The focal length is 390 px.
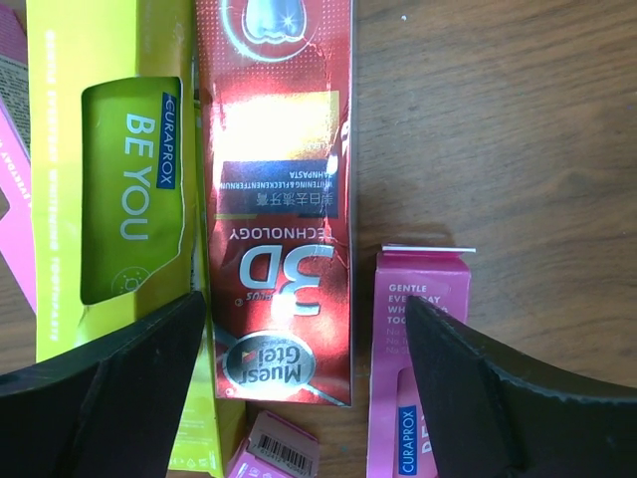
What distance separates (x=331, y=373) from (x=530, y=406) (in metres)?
0.095

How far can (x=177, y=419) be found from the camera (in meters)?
0.122

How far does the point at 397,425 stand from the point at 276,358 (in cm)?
5.9

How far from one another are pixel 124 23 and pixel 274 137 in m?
0.054

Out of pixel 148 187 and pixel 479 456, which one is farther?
pixel 148 187

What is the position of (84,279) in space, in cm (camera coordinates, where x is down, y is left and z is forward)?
(1.1, 7.0, 11.1)

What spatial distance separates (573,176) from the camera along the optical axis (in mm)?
167

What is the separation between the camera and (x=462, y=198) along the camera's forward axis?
0.569 ft

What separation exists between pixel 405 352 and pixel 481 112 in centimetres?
10.7

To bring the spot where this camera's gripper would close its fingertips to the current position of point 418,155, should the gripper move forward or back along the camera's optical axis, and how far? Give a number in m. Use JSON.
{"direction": "forward", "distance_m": 0.024}

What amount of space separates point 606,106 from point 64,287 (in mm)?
212

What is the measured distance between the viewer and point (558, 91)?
0.533ft

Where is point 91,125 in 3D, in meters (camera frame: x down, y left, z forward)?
(-0.033, 0.066, 0.108)

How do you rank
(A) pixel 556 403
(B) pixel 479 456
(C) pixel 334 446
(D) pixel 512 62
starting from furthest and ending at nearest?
(C) pixel 334 446 → (D) pixel 512 62 → (B) pixel 479 456 → (A) pixel 556 403

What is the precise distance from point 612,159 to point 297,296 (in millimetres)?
146

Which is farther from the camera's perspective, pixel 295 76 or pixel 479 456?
pixel 295 76

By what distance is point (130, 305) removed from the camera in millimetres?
112

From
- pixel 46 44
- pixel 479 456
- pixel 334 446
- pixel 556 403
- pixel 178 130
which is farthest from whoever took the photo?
pixel 334 446

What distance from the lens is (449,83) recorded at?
0.546ft

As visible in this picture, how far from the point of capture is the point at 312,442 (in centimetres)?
19.6

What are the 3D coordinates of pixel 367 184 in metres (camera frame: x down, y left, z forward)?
(-0.026, -0.019, 0.177)

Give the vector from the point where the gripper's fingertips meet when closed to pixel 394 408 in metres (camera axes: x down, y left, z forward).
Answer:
(0.044, -0.037, 0.011)

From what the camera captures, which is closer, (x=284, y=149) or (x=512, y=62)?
(x=284, y=149)

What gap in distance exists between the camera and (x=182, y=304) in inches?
5.16

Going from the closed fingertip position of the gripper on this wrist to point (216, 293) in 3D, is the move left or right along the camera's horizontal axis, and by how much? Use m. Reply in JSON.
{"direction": "left", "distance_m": 0.034}

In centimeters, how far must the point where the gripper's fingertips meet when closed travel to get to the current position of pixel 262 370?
3.1

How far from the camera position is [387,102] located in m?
0.170
